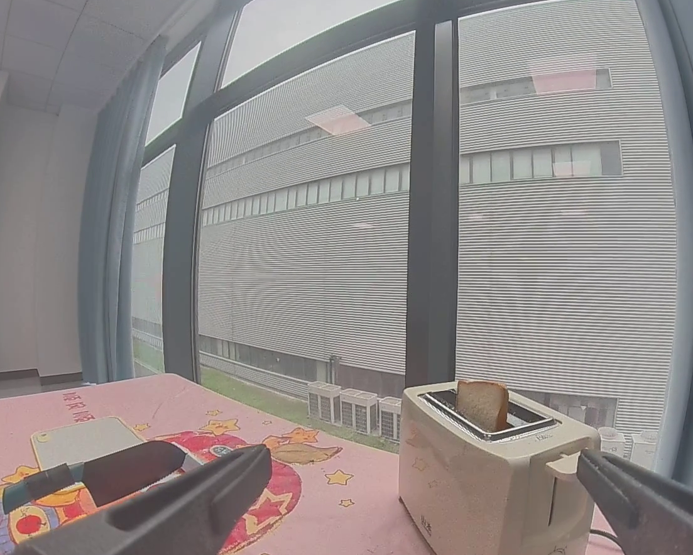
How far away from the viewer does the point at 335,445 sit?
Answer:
55.7 centimetres
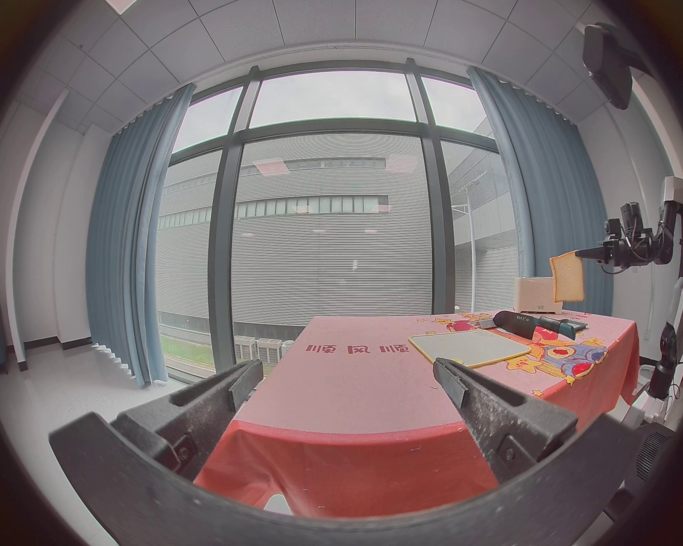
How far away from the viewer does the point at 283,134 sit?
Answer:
117.6 centimetres
